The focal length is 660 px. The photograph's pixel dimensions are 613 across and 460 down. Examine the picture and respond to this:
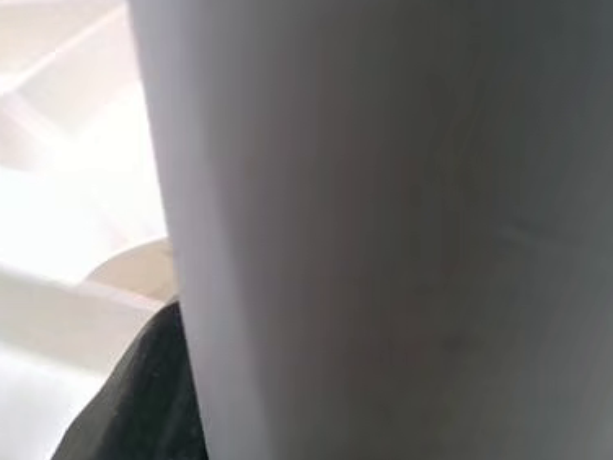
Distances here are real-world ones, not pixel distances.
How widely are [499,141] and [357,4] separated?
0.042ft

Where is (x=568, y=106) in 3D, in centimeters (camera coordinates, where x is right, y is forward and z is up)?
(1.7, 4.2, 0.8)

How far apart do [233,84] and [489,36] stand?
0.018 m

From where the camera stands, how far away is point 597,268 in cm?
4.9

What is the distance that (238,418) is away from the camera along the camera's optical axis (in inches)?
2.22

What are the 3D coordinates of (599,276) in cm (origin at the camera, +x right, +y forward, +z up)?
(2.2, 4.9, -0.4)

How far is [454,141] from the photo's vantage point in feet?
0.145

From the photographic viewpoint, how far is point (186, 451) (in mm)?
58

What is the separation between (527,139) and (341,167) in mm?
13

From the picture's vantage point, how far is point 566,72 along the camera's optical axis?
0.041m

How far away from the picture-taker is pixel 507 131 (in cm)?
4.3

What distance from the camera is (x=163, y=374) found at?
0.064 m

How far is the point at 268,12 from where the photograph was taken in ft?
0.144

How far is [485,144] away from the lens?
0.044m

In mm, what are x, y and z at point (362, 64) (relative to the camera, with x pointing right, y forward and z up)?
(4, 43, 11)
